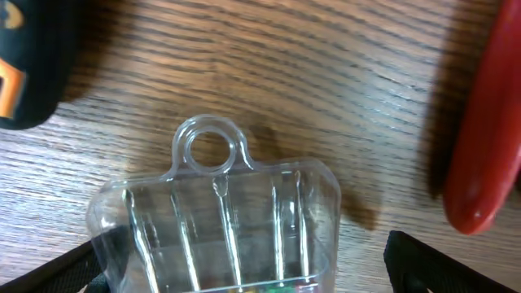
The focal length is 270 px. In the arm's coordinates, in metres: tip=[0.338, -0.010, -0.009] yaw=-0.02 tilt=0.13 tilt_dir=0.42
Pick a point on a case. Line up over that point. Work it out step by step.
Case: at (220, 212)
Spot straight below the gripper: (257, 242)
Gap right in the image ≈ -0.013 m
Gap up in the image ≈ 0.013 m
Image right, in the arm's axes = (cos(yaw), sin(yaw)) = (cos(-0.02), sin(-0.02)) = (1.000, -0.020)
Image up, in the arm's axes = (-sin(yaw), cos(yaw)) = (0.020, 1.000)
Move = gap right × image right + gap up × image up = -0.013 × (1.000, -0.020) + 0.013 × (0.020, 1.000) = (-0.013, 0.013) m
Goal = tip + move = (0.338, -0.010) + (-0.013, 0.013) = (0.325, 0.003) m
Distance to move = √((-0.013)² + 0.013²) = 0.018 m
Lined up to begin with (within 0.02 m)? 0.018 < 0.02, so yes
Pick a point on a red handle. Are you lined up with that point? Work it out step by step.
Red handle: at (488, 122)
Spot straight below the gripper: (257, 242)
Gap right in the image ≈ 0.066 m
Gap up in the image ≈ 0.045 m
Image right, in the arm's axes = (cos(yaw), sin(yaw)) = (cos(-0.02), sin(-0.02)) = (1.000, -0.020)
Image up, in the arm's axes = (-sin(yaw), cos(yaw)) = (0.020, 1.000)
Move = gap right × image right + gap up × image up = 0.066 × (1.000, -0.020) + 0.045 × (0.020, 1.000) = (0.067, 0.044) m
Goal = tip + move = (0.338, -0.010) + (0.067, 0.044) = (0.405, 0.034) m
Distance to move = √(0.067² + 0.044²) = 0.080 m
Lined up (within 0.02 m)? 0.080 ≥ 0.02, so no
